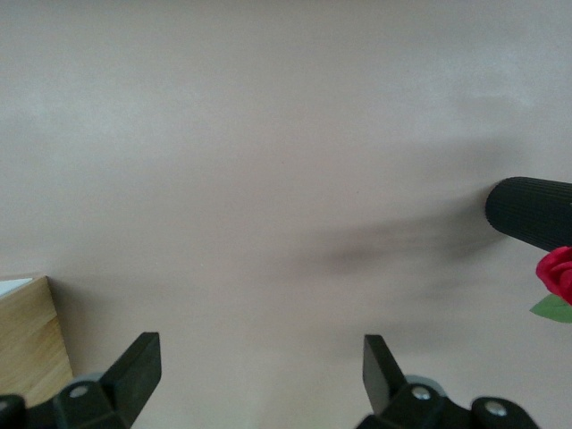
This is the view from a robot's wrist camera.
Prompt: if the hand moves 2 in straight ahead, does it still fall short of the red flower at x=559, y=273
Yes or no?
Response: yes

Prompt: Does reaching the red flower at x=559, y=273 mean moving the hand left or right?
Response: right

